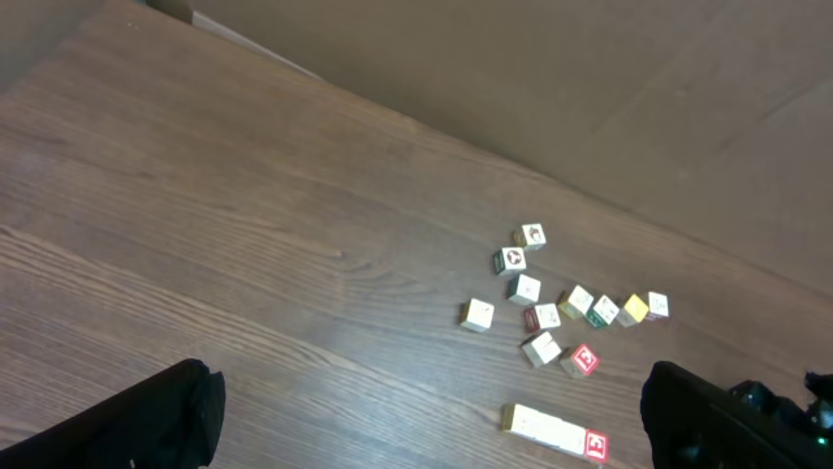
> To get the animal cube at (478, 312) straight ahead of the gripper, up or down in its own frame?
Down.
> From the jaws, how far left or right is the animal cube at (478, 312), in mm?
75 mm to the right.
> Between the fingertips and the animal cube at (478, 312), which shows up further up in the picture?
The animal cube at (478, 312).
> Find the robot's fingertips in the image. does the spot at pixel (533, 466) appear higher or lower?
Lower.
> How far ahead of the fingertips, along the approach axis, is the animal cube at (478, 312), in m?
0.363 m.
